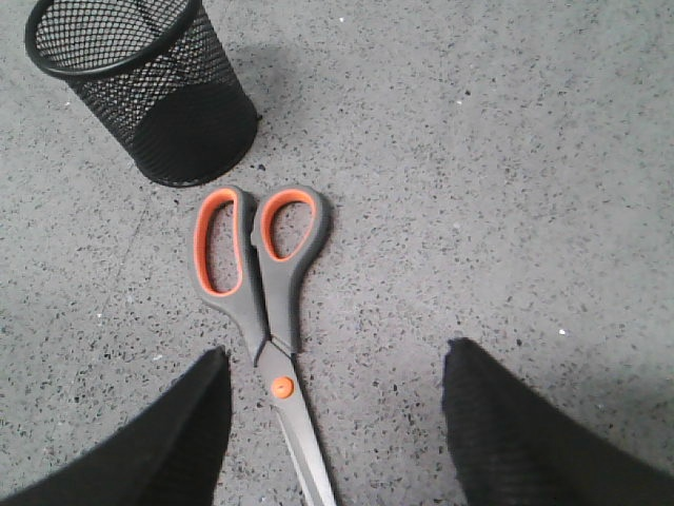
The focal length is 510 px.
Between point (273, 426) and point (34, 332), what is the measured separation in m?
0.148

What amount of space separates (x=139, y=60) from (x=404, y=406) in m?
0.191

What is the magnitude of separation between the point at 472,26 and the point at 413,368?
0.221 meters

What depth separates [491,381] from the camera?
92mm

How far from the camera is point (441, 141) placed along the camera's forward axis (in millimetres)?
292

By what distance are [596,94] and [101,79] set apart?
0.253 metres

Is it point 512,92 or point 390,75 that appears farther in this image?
point 390,75

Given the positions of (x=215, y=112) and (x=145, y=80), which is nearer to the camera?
(x=145, y=80)

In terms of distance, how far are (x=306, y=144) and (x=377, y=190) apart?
0.056 meters

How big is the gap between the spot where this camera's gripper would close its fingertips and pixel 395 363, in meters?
0.126

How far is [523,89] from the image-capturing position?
0.298 meters

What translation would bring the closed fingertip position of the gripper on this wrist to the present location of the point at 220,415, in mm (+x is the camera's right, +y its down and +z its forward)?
(-24, 2, -15)

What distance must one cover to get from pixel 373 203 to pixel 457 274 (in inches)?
2.40

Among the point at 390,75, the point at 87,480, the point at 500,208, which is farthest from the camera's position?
the point at 390,75

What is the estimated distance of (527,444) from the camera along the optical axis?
74mm

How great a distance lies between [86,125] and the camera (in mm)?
353

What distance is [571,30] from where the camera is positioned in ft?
1.024

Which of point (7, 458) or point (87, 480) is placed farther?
point (7, 458)

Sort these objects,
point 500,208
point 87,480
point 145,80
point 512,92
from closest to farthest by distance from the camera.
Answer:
point 87,480 < point 145,80 < point 500,208 < point 512,92

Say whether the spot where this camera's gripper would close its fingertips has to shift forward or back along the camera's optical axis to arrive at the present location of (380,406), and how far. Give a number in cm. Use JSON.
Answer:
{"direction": "forward", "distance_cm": 11.4}

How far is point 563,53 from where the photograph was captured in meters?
0.305

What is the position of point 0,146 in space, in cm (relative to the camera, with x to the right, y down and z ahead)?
(-23.6, -6.7, 36.0)

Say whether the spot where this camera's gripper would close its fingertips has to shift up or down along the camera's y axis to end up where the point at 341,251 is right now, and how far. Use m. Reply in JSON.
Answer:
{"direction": "up", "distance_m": 0.027}

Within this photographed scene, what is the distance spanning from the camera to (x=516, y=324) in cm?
23.6

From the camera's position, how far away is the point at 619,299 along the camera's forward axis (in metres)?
0.232

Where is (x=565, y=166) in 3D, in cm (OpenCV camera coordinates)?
(11.6, -3.9, 26.9)

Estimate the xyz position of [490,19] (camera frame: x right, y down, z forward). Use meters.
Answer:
(0.095, -0.141, 0.330)
